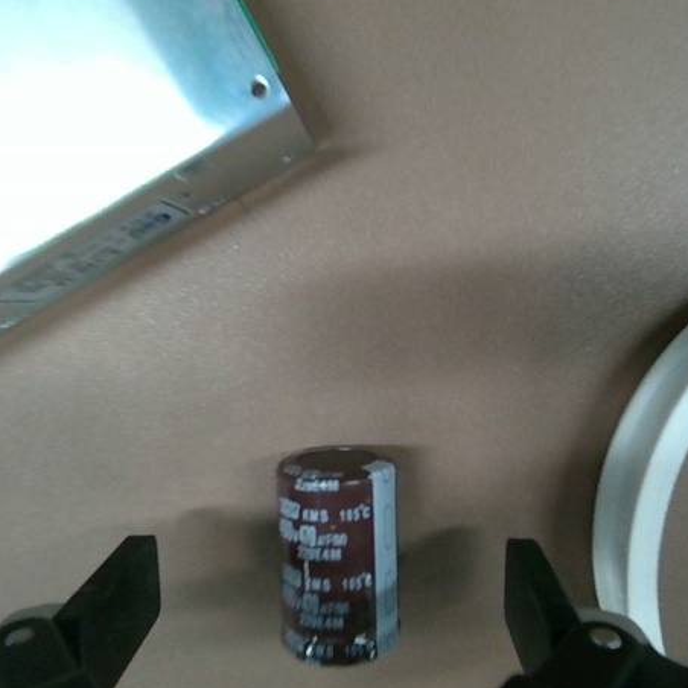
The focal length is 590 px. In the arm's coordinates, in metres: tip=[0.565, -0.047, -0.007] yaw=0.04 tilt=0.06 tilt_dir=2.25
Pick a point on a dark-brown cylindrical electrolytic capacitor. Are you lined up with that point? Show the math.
Dark-brown cylindrical electrolytic capacitor: at (335, 553)
Spot straight below the gripper: (331, 570)
Offset right in the image ≈ 0.005 m
Offset up in the image ≈ 0.016 m
Image right, in the arm's axes = (cos(yaw), sin(yaw)) = (cos(0.04), sin(0.04)) = (0.999, 0.040)
Image up, in the arm's axes = (-sin(yaw), cos(yaw)) = (-0.040, 0.999)
Move = offset right * image right + offset up * image up = 0.005 * (0.999, 0.040) + 0.016 * (-0.040, 0.999) = (0.004, 0.016) m
Goal = tip + move = (0.565, -0.047) + (0.004, 0.016) = (0.569, -0.031) m
Length of the move = sqrt(0.004^2 + 0.016^2) = 0.016 m
Lined up (within 0.02 m)? 0.016 < 0.02, so yes
